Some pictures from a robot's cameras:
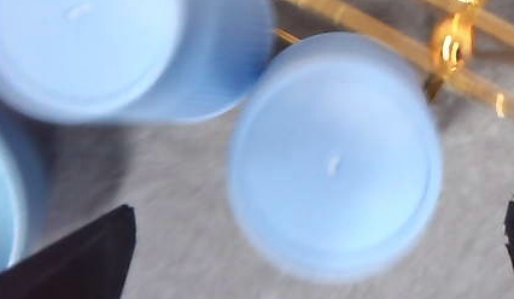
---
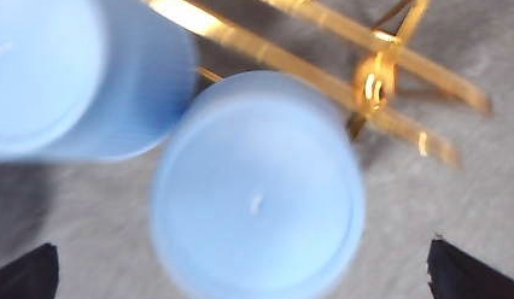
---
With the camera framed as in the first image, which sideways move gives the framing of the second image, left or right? right
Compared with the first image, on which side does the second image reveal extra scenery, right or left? right
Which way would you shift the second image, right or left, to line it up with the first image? right
